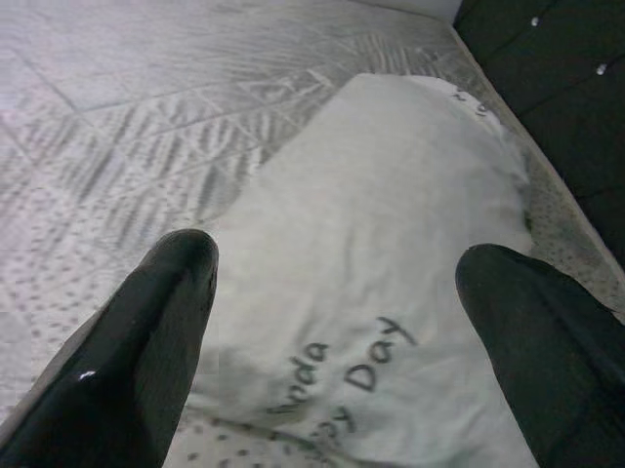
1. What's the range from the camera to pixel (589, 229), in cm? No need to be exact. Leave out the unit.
71
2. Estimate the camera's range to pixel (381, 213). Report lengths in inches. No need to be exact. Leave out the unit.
15
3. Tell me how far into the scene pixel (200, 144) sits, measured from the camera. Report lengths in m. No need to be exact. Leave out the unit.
0.64
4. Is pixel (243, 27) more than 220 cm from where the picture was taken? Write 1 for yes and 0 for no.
0
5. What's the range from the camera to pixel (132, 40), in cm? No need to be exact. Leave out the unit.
82
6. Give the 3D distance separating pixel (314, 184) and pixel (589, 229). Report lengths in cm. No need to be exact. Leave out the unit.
59
